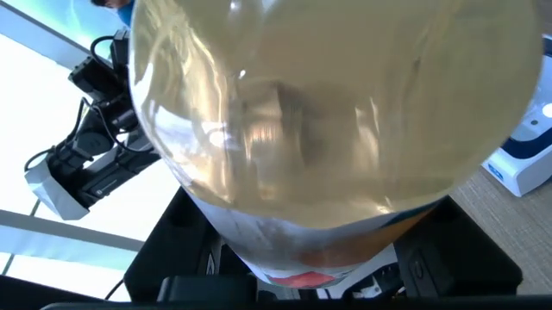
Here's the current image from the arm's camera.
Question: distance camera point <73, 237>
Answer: 1.200 meters.

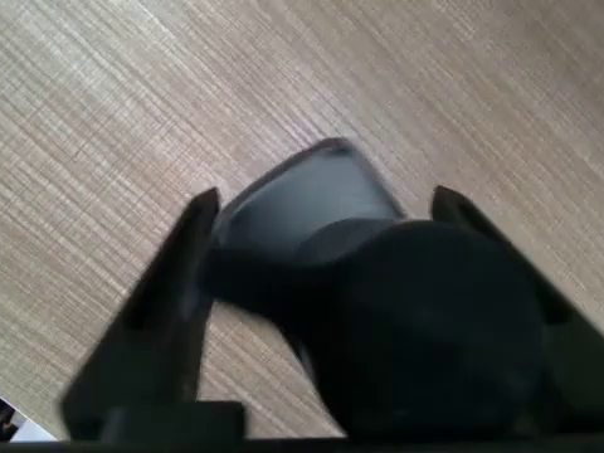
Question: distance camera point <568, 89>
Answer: 0.213 meters.

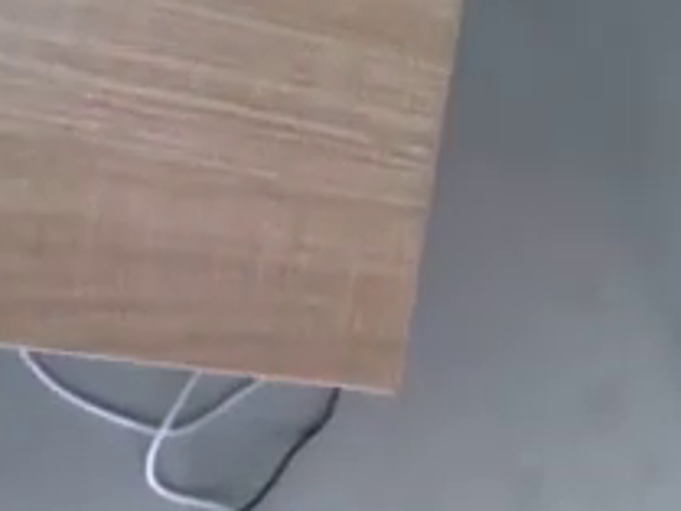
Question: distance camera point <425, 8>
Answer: 0.361 meters.

